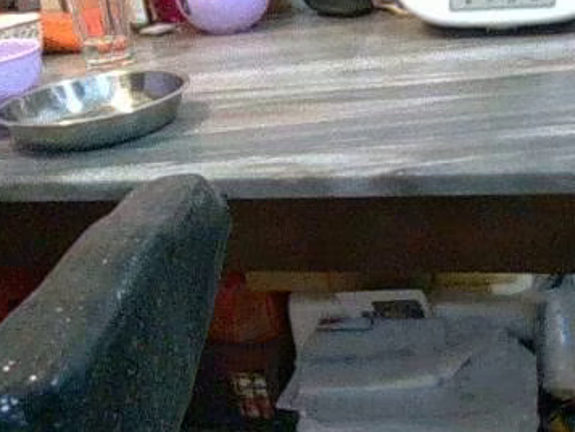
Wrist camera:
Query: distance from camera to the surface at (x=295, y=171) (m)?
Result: 0.439 meters.
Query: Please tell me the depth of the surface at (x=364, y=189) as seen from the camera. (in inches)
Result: 16.7 inches.
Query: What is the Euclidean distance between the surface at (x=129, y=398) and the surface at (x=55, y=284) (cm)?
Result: 1.4 centimeters.
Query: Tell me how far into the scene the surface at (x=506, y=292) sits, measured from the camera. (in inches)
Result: 39.4 inches.
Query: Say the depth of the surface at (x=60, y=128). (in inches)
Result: 20.3 inches.
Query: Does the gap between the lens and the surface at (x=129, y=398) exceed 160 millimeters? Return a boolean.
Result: False
